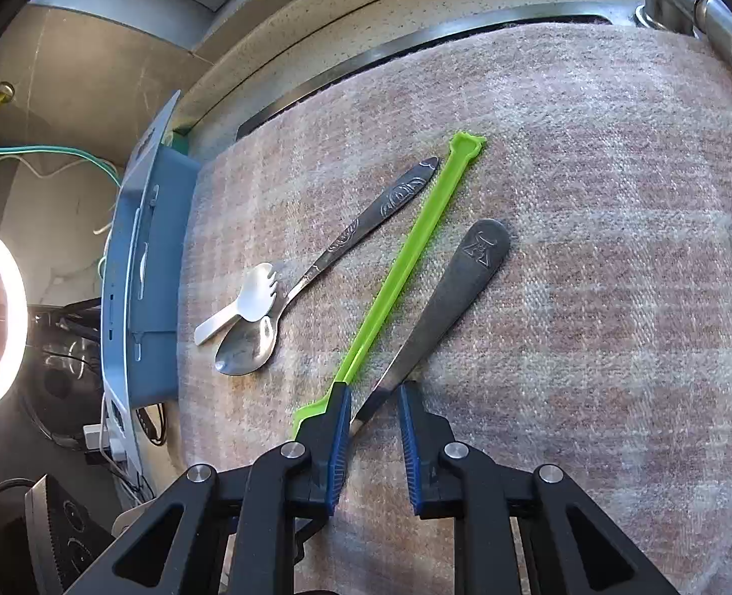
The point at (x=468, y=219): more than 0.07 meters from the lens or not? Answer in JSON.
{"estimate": true}
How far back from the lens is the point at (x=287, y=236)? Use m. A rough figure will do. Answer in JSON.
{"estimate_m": 0.17}
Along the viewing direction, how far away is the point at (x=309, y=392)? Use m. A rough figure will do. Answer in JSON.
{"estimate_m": 0.15}
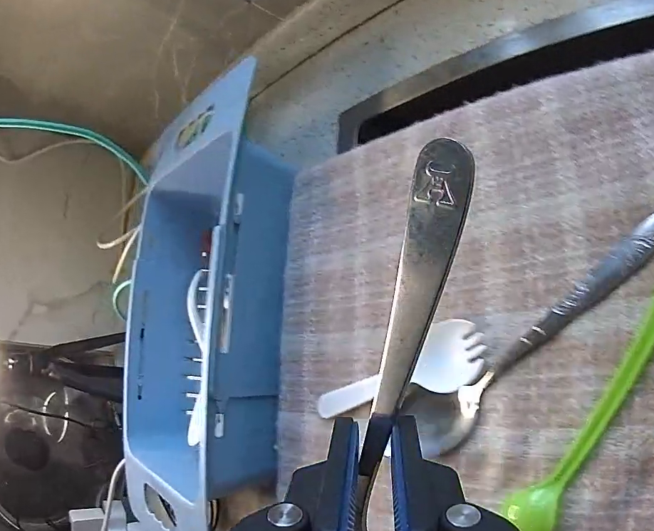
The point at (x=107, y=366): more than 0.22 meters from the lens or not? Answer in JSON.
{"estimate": true}
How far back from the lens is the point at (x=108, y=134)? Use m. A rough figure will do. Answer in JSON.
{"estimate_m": 0.55}
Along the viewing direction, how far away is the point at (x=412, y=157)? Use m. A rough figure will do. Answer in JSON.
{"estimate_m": 0.23}
